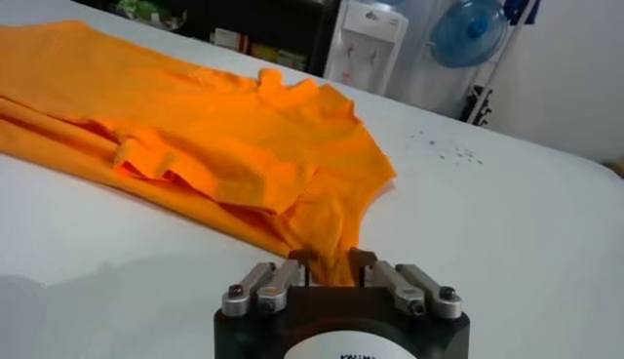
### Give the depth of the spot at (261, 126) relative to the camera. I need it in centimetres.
Around 38.8 centimetres.

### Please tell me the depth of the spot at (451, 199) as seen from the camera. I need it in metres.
It's 0.356 metres away.

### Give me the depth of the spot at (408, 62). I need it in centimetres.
It's roughly 171.3 centimetres from the lens.

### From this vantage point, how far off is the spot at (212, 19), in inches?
The camera is 70.5 inches from the spot at (212, 19).

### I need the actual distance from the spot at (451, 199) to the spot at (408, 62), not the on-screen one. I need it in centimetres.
It's about 154.5 centimetres.

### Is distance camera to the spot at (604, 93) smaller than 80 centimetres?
no

